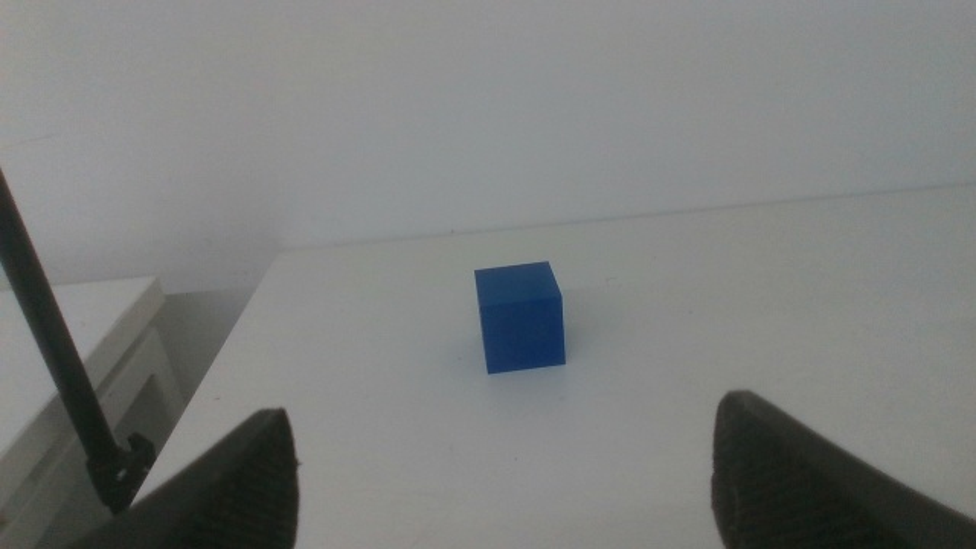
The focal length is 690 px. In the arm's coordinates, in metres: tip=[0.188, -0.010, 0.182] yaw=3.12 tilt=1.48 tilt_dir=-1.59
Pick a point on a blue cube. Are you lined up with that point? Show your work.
Blue cube: at (517, 317)
Where the gripper would land if lowered vertically: below the picture
Error right in the picture ~ 0.005 m
Error up in the picture ~ 0.270 m
Picture right, in the arm's axes = (cos(yaw), sin(yaw)) = (cos(3.12), sin(3.12)) = (-1.000, 0.022)
Picture up, in the arm's axes = (-sin(yaw), cos(yaw)) = (-0.022, -1.000)
Move = error right * picture right + error up * picture up = 0.005 * (-1.000, 0.022) + 0.270 * (-0.022, -1.000) = (-0.011, -0.270) m
Goal = tip + move = (0.188, -0.010) + (-0.011, -0.270) = (0.177, -0.280) m
Length of the move = sqrt((-0.011)**2 + (-0.270)**2) = 0.270 m
Lined up (within 0.02 m)? 0.270 >= 0.02, so no
